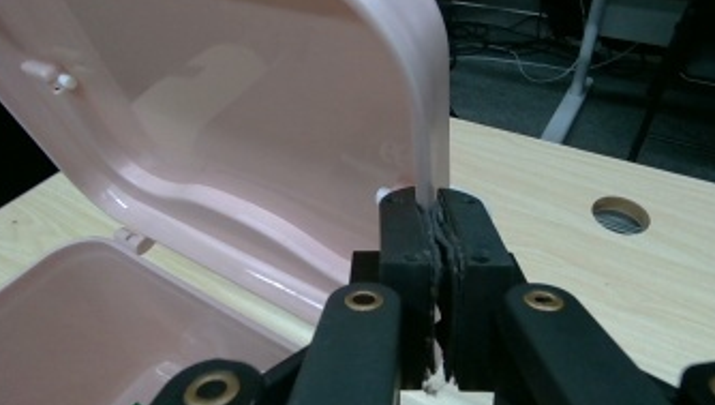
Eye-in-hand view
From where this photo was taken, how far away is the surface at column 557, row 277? 36.6 centimetres
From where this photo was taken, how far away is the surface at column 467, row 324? 7.7 centimetres
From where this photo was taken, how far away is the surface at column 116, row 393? 31.2 centimetres
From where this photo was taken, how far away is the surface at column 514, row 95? 169.9 centimetres
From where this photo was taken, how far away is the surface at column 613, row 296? 34.8 centimetres
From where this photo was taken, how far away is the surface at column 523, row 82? 175.1 centimetres
